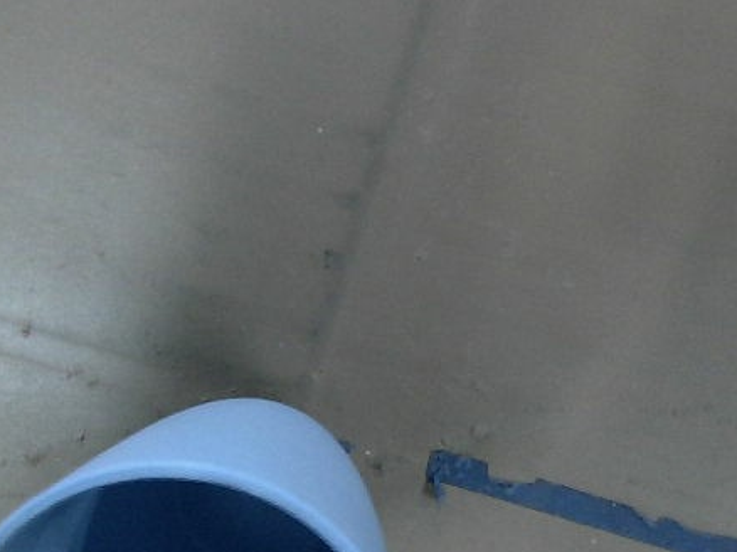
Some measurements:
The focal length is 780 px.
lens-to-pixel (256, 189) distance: 24 cm
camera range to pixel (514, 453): 24 cm
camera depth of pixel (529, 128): 24 cm
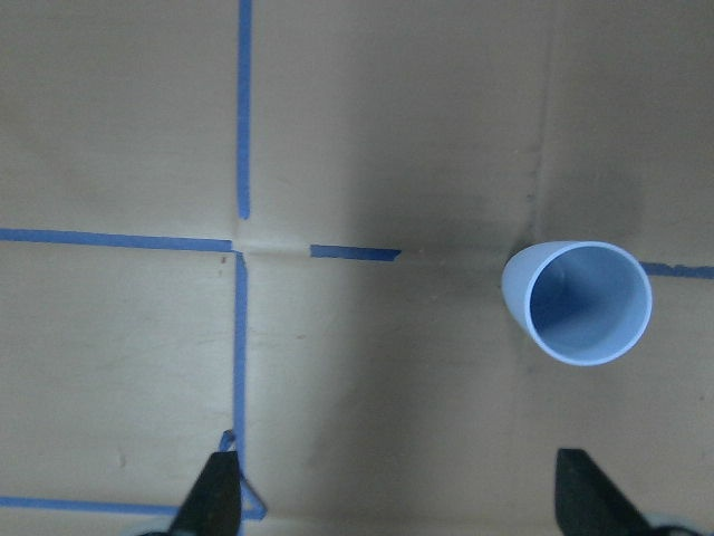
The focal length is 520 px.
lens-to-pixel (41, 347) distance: 43 cm
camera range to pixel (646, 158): 41 cm
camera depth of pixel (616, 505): 11 cm
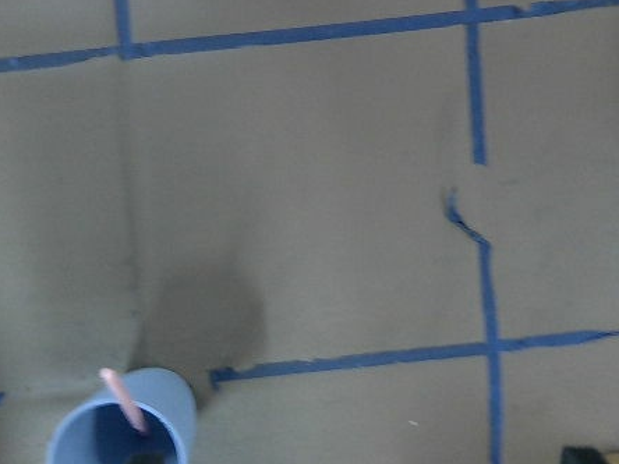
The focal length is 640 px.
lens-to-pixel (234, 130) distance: 46 cm
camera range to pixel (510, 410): 48 cm
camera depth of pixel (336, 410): 47 cm
